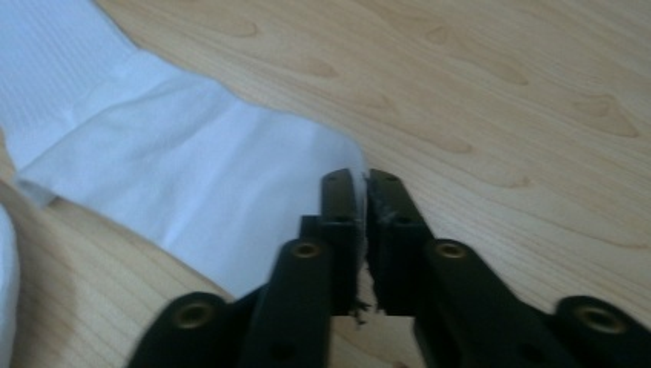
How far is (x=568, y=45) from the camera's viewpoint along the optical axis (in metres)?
0.204

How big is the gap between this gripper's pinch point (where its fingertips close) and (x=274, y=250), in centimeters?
4.7

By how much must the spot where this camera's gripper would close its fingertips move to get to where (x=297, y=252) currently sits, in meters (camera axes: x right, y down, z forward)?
(-0.015, 0.007, -0.038)

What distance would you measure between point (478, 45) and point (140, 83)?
0.626 feet

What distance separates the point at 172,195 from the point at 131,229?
0.022m

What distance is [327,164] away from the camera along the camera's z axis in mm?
160

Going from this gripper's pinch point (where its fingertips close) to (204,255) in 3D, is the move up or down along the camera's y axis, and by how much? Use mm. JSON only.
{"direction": "down", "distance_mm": 21}

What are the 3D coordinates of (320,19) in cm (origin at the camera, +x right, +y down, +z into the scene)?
(-0.2, -9.7, 19.3)

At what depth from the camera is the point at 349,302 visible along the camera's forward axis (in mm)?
81

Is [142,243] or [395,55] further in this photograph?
[395,55]

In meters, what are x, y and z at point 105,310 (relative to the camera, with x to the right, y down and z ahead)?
(-0.092, 0.053, 0.139)

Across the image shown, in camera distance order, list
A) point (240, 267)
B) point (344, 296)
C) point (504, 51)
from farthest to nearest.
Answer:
1. point (504, 51)
2. point (240, 267)
3. point (344, 296)

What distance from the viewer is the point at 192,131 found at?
162 millimetres

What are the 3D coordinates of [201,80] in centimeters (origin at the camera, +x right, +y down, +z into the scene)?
(-6.3, -5.4, 17.2)

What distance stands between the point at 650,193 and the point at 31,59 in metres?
0.331

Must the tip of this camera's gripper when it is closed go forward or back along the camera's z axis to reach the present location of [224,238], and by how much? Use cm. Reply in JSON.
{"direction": "forward", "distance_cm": 3.0}

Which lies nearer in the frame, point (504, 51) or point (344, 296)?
point (344, 296)

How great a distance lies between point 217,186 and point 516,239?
0.147 metres

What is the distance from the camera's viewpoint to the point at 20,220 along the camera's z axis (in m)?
0.147

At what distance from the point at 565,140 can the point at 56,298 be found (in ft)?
0.856

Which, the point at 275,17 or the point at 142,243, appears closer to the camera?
the point at 142,243

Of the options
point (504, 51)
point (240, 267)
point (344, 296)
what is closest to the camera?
point (344, 296)

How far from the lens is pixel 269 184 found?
0.156 metres

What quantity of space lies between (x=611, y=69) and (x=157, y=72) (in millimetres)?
264

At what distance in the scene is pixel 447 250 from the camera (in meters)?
0.074

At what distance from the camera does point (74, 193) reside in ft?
0.458

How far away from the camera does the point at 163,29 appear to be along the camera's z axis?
182 millimetres
